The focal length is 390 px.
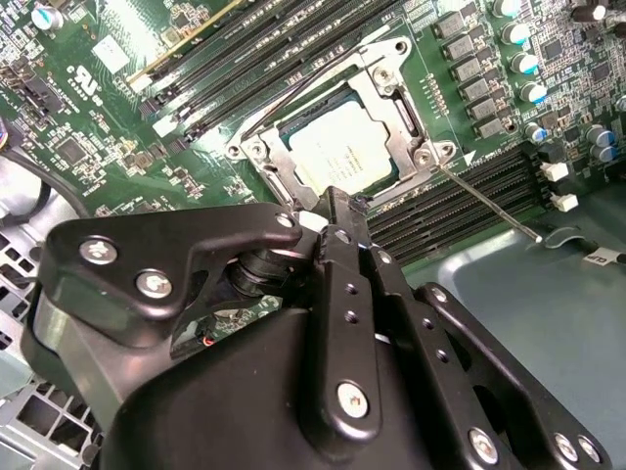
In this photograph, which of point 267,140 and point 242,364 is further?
point 267,140

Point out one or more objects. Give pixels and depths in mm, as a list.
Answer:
- cpu cover [396, 93]: 182 mm

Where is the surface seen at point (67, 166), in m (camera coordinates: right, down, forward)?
(-0.132, -0.036, 0.207)

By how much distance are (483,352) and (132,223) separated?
9.1cm

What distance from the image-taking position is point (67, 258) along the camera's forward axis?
0.212 feet

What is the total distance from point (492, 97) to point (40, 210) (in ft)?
0.836

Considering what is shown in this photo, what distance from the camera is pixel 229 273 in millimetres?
109

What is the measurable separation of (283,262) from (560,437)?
0.075 metres

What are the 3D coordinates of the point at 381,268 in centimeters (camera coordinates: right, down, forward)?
(2.1, 1.1, 11.8)

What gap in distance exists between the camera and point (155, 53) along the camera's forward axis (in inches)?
6.95

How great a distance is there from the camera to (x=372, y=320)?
8.6 centimetres

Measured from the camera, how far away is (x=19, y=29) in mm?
173

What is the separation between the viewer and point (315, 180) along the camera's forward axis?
20.0 centimetres

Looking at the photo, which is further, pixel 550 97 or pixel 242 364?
pixel 550 97

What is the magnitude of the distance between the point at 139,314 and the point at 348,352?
0.037 meters

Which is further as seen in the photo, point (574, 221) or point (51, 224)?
point (51, 224)

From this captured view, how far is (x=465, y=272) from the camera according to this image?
22.3cm

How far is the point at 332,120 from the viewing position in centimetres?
18.3
